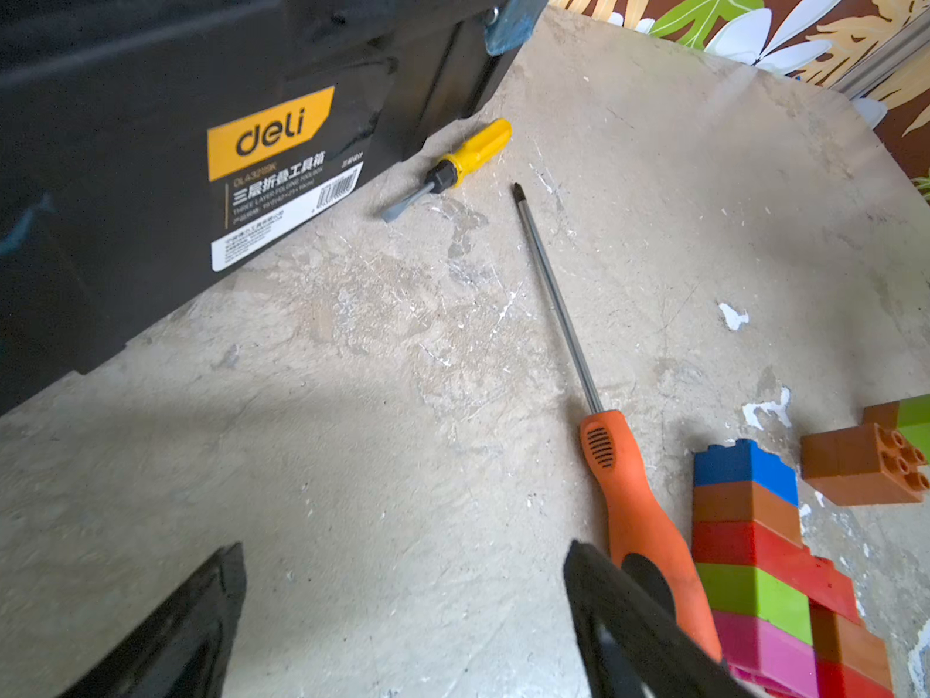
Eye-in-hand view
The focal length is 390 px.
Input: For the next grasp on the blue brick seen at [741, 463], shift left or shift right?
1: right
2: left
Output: 1: right
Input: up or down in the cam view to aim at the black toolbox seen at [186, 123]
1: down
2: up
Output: 2: up
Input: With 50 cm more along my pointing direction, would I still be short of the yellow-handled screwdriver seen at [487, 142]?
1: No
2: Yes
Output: 1: No
